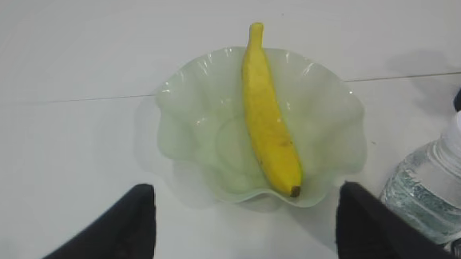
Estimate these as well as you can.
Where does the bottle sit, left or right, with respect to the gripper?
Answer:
Right.
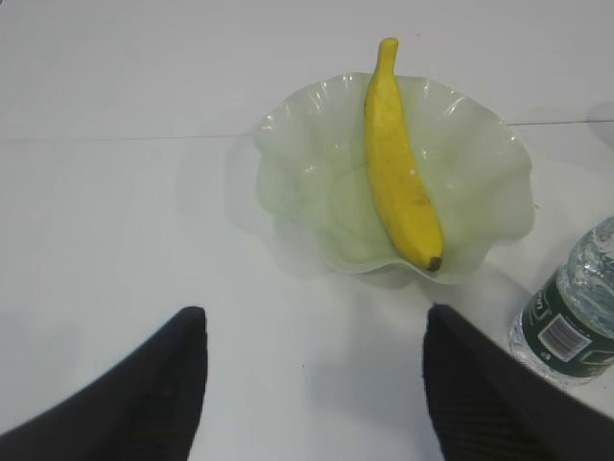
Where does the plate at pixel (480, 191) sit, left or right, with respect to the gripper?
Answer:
Right.
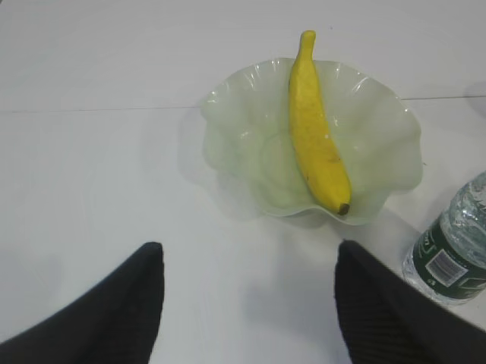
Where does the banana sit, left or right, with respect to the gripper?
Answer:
Right.
